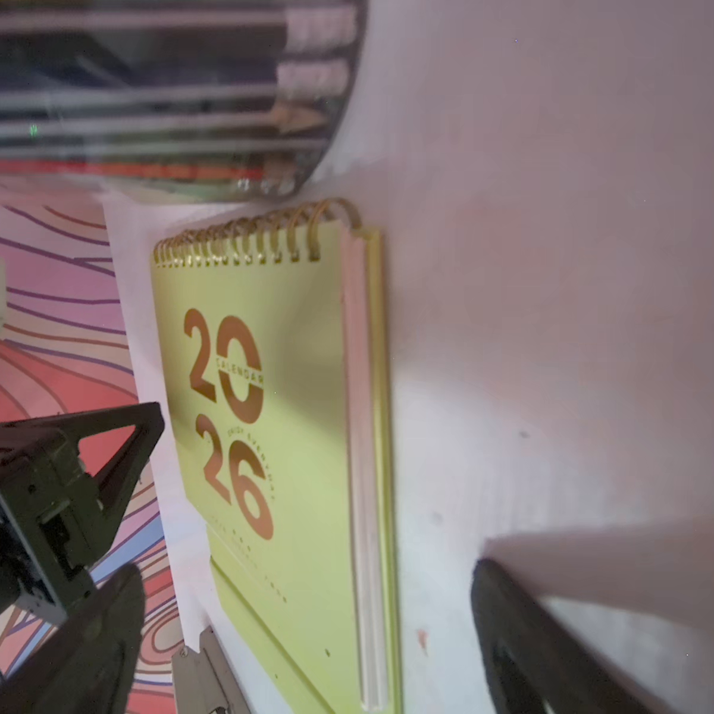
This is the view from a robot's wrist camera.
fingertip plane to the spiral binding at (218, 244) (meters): 0.083
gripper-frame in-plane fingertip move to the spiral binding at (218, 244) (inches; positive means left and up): 1.4, 2.3
